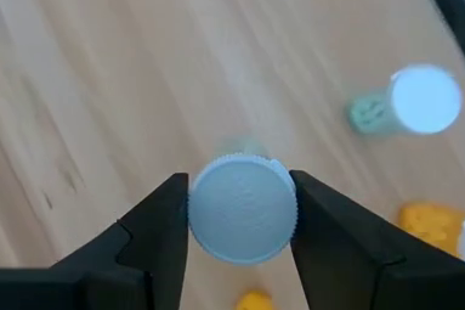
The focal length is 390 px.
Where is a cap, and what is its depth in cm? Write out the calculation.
Location: (244, 191)
Edges: (242, 155), (242, 264)
Apparent span = 264 - 155 = 109 px
Physical span: about 2.5 cm
Depth = focal length * physical span / apparent span = 390 * 2.5 / 109 = 8.9 cm
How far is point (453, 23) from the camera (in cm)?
62.7
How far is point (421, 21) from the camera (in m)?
0.213
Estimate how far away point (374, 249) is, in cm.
6.4
